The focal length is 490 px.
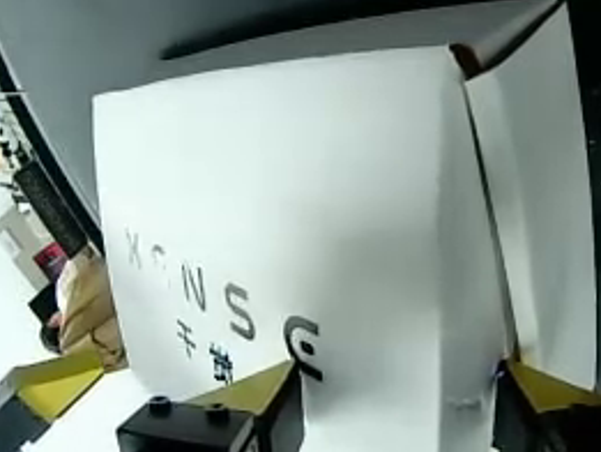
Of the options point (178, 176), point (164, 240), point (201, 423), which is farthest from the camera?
point (164, 240)

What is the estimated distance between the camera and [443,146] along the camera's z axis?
0.243 ft

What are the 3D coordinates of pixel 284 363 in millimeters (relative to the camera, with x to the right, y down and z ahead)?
(-5, 34, 117)

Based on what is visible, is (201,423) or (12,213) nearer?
(201,423)

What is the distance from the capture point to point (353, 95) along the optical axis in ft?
0.272

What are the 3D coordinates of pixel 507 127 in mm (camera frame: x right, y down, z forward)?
(34, -16, 73)

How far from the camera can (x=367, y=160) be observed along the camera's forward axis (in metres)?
0.085

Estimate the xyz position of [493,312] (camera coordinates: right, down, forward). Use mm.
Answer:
(39, 18, 93)

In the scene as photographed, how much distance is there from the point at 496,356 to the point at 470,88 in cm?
6.0

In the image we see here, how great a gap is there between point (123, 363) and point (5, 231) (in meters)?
1.424

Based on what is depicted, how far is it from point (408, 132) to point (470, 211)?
0.018 m

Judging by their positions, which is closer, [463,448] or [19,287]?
[463,448]

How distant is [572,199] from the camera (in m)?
0.095

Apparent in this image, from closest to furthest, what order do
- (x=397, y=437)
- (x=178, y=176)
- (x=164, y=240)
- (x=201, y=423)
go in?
(x=201, y=423)
(x=397, y=437)
(x=178, y=176)
(x=164, y=240)

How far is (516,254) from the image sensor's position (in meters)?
0.087

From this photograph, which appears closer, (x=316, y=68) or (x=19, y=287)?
(x=316, y=68)

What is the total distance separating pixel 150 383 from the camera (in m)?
0.248

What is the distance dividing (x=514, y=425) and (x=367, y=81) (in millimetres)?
74

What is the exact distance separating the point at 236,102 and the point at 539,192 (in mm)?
69

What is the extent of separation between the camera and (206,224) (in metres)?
0.138

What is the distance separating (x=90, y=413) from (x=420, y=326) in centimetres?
403.7

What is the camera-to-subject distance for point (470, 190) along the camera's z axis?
0.079m

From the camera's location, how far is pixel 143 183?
16.8 centimetres
